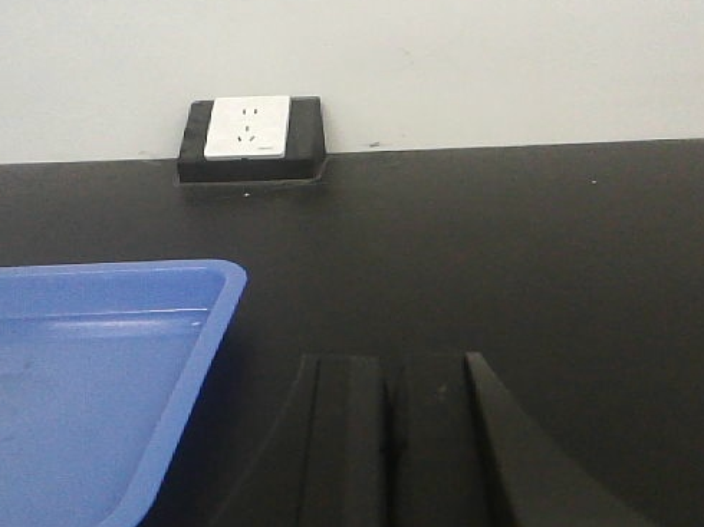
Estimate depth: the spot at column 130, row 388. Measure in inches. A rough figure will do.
Close to 17 inches.
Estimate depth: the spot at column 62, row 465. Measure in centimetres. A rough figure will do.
Looks like 38 centimetres.
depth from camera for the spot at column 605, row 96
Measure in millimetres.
The depth is 775 millimetres.
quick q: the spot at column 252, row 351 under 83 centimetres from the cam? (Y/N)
Y.
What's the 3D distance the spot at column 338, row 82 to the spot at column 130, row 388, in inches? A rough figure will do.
Just about 19 inches.
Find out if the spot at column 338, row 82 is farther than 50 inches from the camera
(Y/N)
N.
